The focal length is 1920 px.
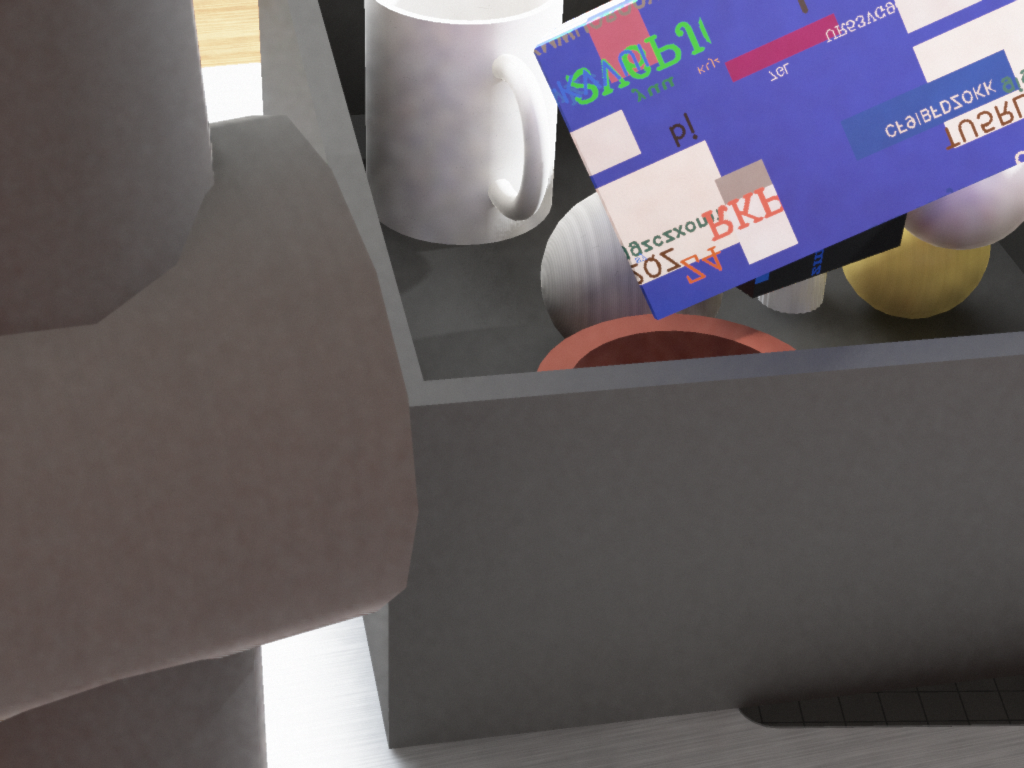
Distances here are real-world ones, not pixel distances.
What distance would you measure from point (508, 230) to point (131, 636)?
1.519ft

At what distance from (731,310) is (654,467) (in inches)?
9.61

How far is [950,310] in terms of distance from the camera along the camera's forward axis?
748 millimetres

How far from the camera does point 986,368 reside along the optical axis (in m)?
0.512

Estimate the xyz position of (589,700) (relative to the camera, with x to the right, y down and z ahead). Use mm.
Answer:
(22, 91, 554)

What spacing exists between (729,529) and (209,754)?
0.195m

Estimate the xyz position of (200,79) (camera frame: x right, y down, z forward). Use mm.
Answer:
(-54, -53, 331)

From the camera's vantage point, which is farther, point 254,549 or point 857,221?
point 857,221

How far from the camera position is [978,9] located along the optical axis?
528 millimetres

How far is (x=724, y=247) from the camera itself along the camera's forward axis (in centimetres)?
55.0

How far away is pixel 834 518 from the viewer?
20.94 inches

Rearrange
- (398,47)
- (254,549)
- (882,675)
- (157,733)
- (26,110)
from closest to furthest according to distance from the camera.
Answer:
1. (26,110)
2. (254,549)
3. (157,733)
4. (882,675)
5. (398,47)

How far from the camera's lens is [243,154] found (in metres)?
0.347

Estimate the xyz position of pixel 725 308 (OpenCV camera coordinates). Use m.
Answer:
(0.083, -0.029, 0.744)

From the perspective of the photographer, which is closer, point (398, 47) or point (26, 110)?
point (26, 110)

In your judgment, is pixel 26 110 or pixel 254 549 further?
pixel 254 549

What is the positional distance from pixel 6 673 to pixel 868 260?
458 mm

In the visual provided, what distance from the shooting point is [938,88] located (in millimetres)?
534

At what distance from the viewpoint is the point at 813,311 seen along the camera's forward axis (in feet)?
2.442

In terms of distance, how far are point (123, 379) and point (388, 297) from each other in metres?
0.210

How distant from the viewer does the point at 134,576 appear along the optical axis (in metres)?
0.323

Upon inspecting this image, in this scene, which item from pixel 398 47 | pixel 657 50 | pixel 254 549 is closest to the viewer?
pixel 254 549

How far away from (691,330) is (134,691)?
325 mm
